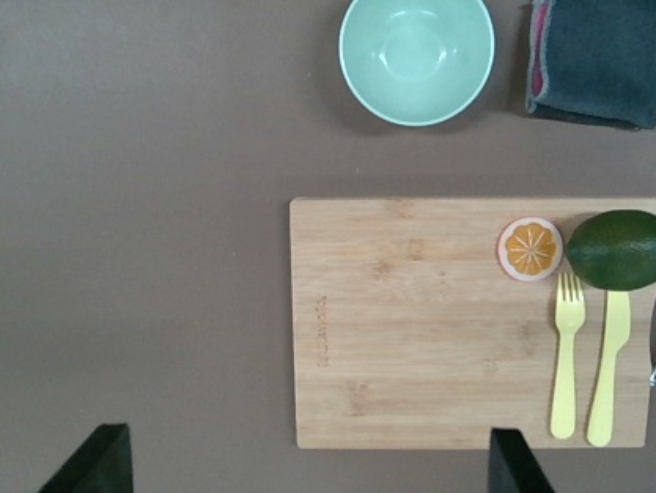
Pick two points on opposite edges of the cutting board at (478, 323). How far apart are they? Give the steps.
Physical size ≈ 23.7 cm
Endpoints: (478, 199), (479, 448)
Size in the image = √((479 - 478)² + (448 - 199)²) = 249 px
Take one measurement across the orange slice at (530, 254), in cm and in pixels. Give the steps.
Physical size ≈ 5.6 cm
Endpoints: (530, 218), (530, 281)
Size in the image = 281 - 218 = 63 px
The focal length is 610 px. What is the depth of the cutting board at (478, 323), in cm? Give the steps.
Depth = focal length · physical size / size in the image = 610 · 23.7 / 249 = 58.1 cm
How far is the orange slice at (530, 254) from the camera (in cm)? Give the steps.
Depth = focal length · physical size / size in the image = 610 · 5.6 / 63 = 54.2 cm
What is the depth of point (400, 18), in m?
0.50
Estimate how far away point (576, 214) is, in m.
0.53
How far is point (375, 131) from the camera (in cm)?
53.4
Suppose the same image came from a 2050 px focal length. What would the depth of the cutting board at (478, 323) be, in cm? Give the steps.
Depth = focal length · physical size / size in the image = 2050 · 23.7 / 249 = 195.1 cm
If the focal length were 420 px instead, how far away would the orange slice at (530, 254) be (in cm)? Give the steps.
Depth = focal length · physical size / size in the image = 420 · 5.6 / 63 = 37.3 cm
